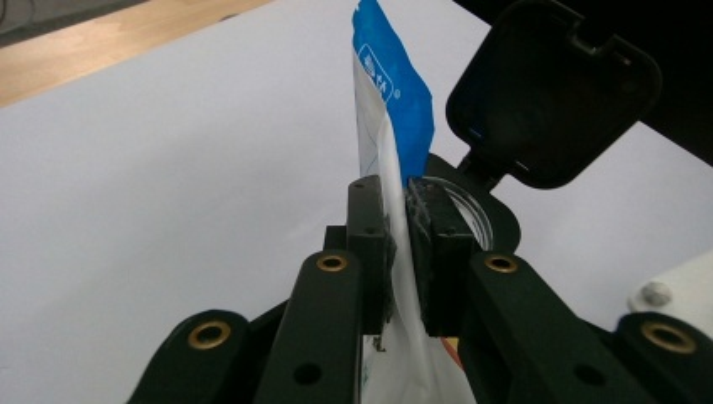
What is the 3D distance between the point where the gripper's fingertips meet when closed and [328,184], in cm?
16.5

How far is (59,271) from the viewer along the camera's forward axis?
20.6cm

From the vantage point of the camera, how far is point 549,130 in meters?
0.170

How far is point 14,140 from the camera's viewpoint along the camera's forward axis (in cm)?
24.1

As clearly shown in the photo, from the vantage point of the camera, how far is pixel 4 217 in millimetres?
215

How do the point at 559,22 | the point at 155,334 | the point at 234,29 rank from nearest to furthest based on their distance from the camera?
the point at 559,22, the point at 155,334, the point at 234,29

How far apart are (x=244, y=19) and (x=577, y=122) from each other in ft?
1.037

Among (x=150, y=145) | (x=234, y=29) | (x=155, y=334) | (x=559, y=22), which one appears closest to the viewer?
(x=559, y=22)

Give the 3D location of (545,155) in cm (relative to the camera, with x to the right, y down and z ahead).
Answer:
(9.2, -2.3, 17.6)

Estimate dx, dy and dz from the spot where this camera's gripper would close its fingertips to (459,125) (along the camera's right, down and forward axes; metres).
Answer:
(0.045, -0.043, 0.082)

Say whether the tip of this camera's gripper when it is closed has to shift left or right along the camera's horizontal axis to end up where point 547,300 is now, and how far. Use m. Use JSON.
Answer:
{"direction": "right", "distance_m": 0.023}

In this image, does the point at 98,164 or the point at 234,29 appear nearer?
the point at 98,164

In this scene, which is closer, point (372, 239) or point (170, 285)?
point (372, 239)

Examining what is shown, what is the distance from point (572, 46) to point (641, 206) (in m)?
0.255

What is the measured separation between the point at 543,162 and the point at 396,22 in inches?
11.27

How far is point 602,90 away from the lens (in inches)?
5.97

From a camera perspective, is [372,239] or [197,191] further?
[197,191]

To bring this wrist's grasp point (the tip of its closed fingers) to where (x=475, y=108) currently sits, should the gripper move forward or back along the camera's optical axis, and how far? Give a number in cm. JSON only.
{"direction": "forward", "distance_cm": 7.4}

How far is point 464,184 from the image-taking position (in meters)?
0.191

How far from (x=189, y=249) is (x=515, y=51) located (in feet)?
0.691

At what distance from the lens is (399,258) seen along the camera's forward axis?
0.090 m

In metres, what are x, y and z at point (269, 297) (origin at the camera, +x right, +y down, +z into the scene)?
(-0.053, 0.058, 0.222)

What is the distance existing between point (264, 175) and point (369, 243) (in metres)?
0.200

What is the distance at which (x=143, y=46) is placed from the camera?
333 millimetres

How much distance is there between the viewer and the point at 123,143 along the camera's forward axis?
0.840ft

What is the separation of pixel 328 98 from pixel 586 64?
210 millimetres

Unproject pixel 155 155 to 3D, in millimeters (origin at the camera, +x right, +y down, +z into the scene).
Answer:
(-142, -33, 257)
